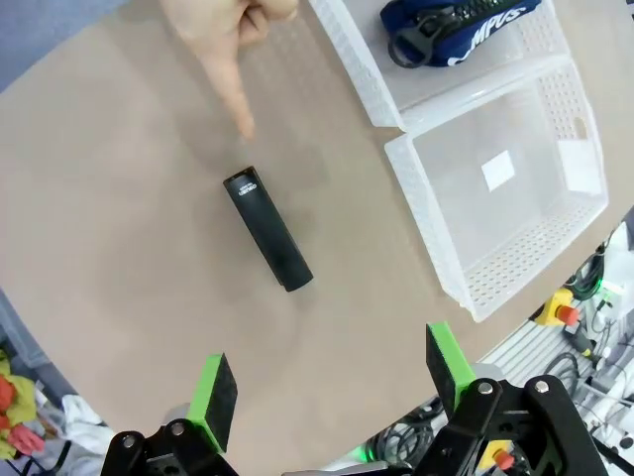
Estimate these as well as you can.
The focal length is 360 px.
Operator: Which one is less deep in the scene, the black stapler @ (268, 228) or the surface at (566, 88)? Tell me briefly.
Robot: Closer: the black stapler @ (268, 228)
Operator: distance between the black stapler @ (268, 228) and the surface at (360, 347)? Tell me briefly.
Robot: Just about 0.190 meters.
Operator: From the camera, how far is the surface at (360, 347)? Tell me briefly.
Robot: Looks like 0.403 meters.
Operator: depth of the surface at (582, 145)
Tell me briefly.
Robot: Maybe 0.374 meters.
